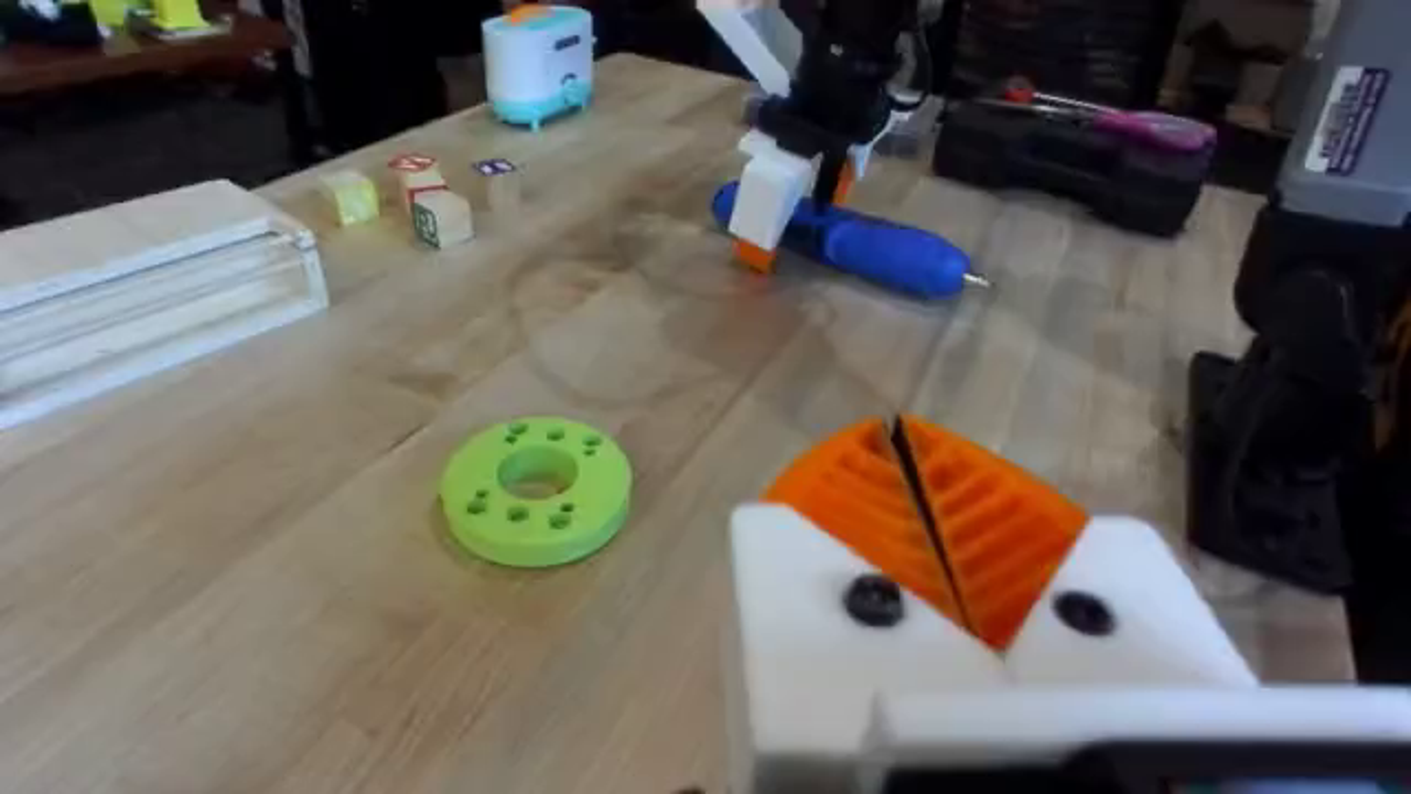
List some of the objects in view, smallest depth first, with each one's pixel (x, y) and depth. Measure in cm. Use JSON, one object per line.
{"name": "green plastic disc", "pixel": [525, 490], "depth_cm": 39.3}
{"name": "wooden letter block", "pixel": [442, 219], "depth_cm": 57.7}
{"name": "wooden letter block", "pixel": [351, 195], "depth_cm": 59.9}
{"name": "wooden letter block", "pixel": [417, 175], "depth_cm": 61.6}
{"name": "wooden letter block", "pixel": [497, 188], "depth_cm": 63.5}
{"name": "black plastic case", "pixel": [1136, 186], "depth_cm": 69.5}
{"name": "toy toaster", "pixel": [539, 58], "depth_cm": 75.6}

